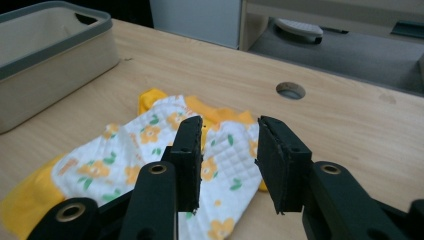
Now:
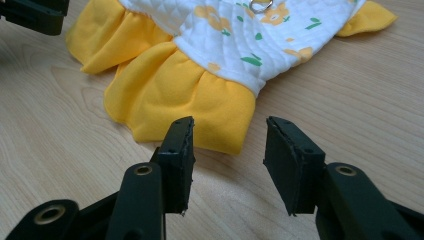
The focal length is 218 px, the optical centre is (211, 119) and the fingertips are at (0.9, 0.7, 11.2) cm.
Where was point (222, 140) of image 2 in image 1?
out of view
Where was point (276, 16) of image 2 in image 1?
[207, 169]
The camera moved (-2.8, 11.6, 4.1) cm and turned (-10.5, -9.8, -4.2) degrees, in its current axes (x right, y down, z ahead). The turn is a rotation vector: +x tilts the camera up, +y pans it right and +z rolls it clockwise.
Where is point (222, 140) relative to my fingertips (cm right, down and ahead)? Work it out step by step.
Match in image 1: out of view, so can't triangulate
Depth ≈ 13.3 cm
Right of the camera = (x - centre x) × depth / focal length = (222 - 211) × 13.3 / 218 = 0.7 cm
Down from the camera = (y - centre y) × depth / focal length = (140 - 119) × 13.3 / 218 = 1.3 cm
From the fingertips = (right, down, depth) - fingertips = (0.7, 1.3, 13.3) - (0.9, 0.7, 11.2) = (-0.2, 0.6, 2.1) cm
Between the fingers? no
